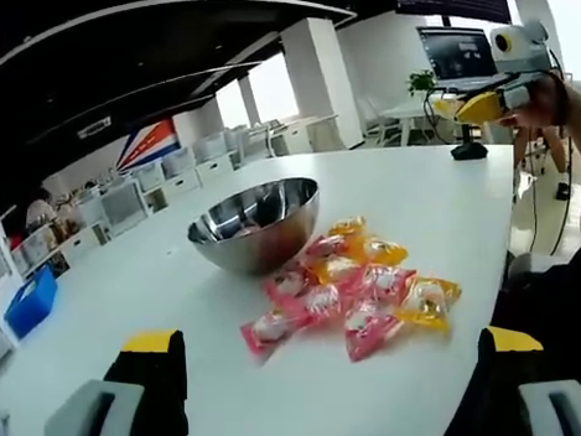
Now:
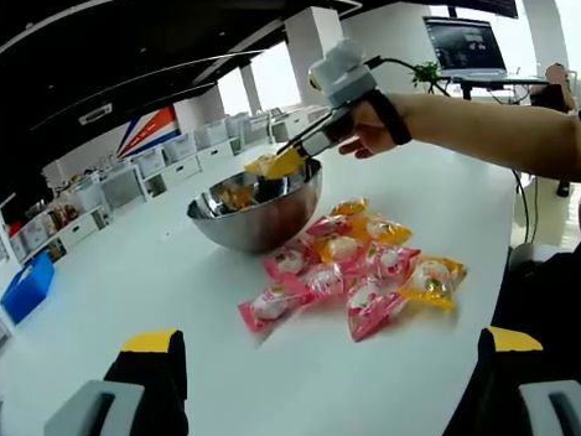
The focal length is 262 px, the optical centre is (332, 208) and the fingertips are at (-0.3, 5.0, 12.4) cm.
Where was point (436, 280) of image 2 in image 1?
[430, 301]
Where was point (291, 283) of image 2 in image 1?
[290, 305]
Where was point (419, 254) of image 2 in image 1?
[414, 275]
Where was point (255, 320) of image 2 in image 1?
[257, 342]
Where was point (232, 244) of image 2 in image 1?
[232, 267]
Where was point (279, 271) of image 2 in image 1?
[279, 293]
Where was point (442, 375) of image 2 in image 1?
[437, 392]
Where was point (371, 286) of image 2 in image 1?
[367, 309]
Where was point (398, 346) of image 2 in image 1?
[395, 365]
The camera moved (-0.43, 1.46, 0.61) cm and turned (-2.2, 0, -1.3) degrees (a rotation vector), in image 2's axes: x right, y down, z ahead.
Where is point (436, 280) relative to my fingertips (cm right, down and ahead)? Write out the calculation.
Match in image 1: (430, 301)
Lens distortion: too large to triangulate
Estimated depth ≈ 20.7 cm
Right of the camera ≈ 9.0 cm
Down from the camera ≈ 6.2 cm
From the fingertips = (right, down, depth) - fingertips = (9.0, 6.2, 20.7) - (-0.3, 5.0, 12.4) = (9.3, 1.2, 8.3) cm
Between the fingers? no
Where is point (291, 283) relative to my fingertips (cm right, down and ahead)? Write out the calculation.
Match in image 1: (290, 305)
Lens distortion: too large to triangulate
Estimated depth ≈ 25.1 cm
Right of the camera ≈ -4.2 cm
Down from the camera ≈ 7.4 cm
From the fingertips = (right, down, depth) - fingertips = (-4.2, 7.4, 25.1) - (-0.3, 5.0, 12.4) = (-3.9, 2.4, 12.7) cm
Between the fingers? no
